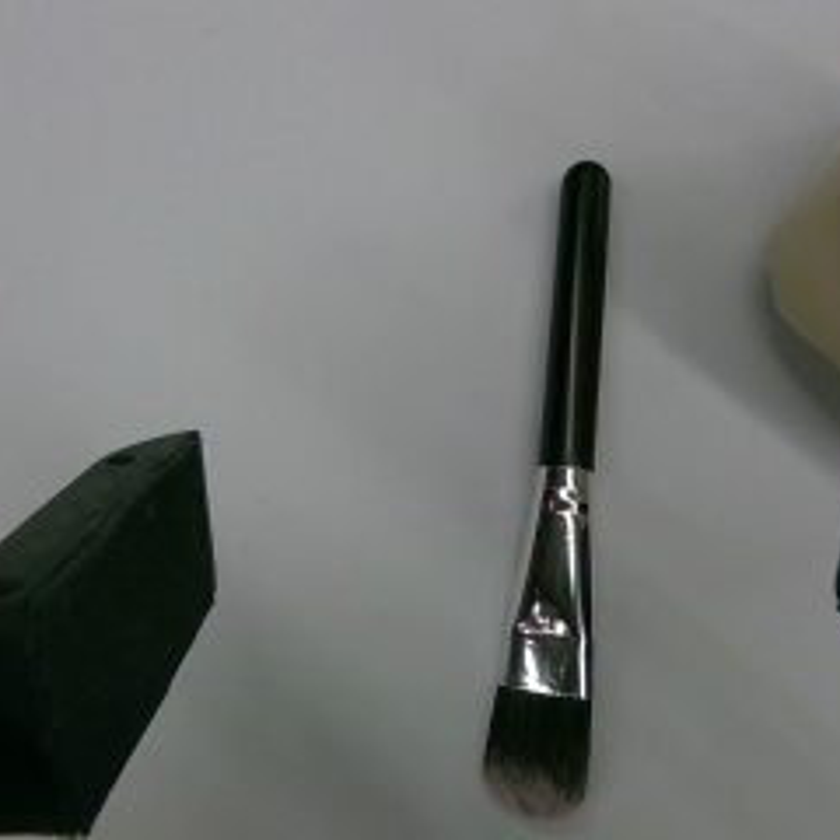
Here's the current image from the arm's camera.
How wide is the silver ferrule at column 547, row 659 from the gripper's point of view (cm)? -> 1.4 centimeters
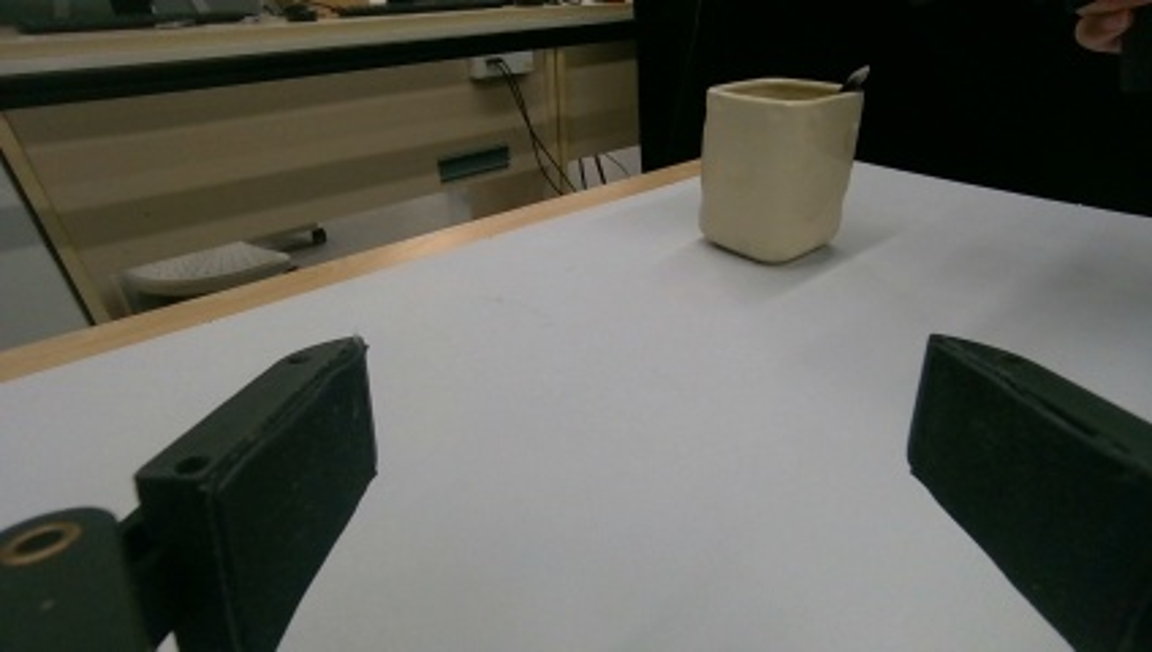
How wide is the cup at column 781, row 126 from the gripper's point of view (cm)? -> 9.8 centimeters
